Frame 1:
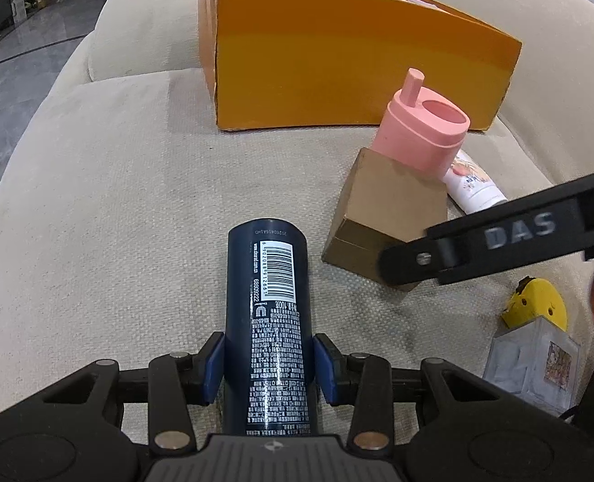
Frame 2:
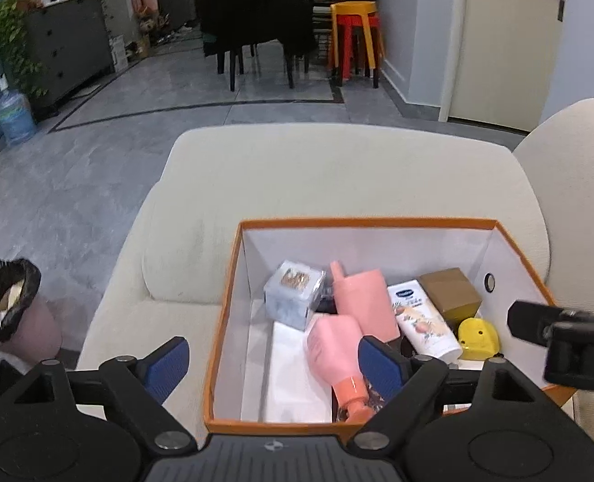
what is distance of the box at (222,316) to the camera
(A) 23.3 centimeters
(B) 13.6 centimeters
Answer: (A) 23.3 centimeters
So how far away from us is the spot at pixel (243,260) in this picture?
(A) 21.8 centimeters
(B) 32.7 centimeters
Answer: (B) 32.7 centimeters
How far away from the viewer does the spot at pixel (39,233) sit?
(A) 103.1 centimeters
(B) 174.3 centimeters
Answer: (A) 103.1 centimeters
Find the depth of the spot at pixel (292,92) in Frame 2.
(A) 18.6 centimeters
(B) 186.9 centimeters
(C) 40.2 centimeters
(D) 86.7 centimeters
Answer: (B) 186.9 centimeters
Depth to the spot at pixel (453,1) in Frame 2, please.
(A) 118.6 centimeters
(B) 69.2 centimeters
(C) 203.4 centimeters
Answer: (A) 118.6 centimeters
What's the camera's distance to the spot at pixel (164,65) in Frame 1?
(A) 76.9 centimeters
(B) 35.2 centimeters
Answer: (B) 35.2 centimeters
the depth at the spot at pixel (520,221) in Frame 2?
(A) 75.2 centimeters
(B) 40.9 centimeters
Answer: (B) 40.9 centimeters
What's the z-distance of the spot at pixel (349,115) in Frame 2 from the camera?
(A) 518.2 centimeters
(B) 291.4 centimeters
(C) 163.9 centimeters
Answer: (C) 163.9 centimeters
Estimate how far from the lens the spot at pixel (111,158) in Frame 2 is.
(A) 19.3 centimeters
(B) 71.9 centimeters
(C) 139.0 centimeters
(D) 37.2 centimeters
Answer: (C) 139.0 centimeters
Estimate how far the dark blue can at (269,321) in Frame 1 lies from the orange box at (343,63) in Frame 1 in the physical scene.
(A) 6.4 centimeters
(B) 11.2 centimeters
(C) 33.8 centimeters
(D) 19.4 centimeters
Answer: (D) 19.4 centimeters
